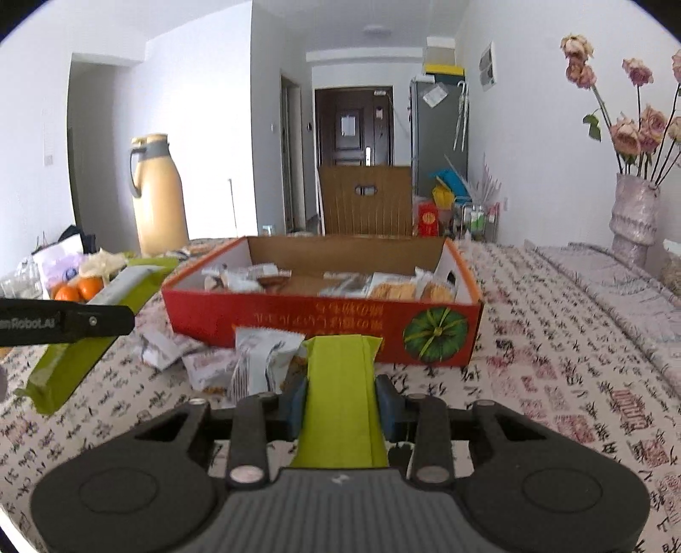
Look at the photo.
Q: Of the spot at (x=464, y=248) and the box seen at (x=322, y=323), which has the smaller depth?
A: The box seen at (x=322, y=323) is closest.
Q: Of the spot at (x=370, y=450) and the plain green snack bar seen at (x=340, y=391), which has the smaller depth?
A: The spot at (x=370, y=450) is closest.
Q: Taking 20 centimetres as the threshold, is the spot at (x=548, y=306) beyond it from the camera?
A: Yes
